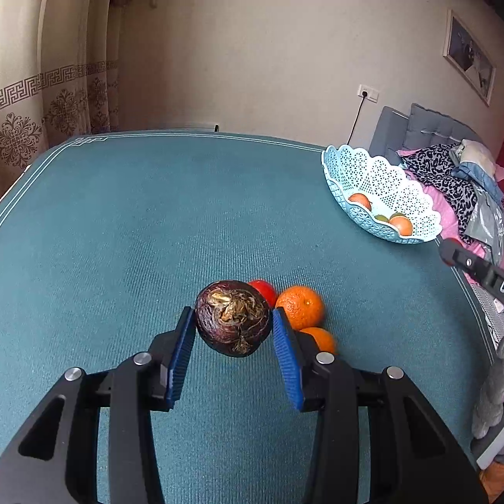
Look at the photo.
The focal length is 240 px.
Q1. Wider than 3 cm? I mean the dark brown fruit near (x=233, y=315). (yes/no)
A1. Yes

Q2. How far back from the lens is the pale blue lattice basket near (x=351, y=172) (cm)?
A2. The pale blue lattice basket near (x=351, y=172) appears at a camera distance of 36.6 cm.

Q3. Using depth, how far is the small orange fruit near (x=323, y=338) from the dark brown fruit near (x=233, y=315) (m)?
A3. distance from the small orange fruit near (x=323, y=338) to the dark brown fruit near (x=233, y=315) is roughly 0.085 m

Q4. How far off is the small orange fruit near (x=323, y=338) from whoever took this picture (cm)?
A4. Seen from the camera, the small orange fruit near (x=323, y=338) lies at a depth of 15.4 cm.

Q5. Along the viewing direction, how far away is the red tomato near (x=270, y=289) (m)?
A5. The depth of the red tomato near (x=270, y=289) is 0.190 m.

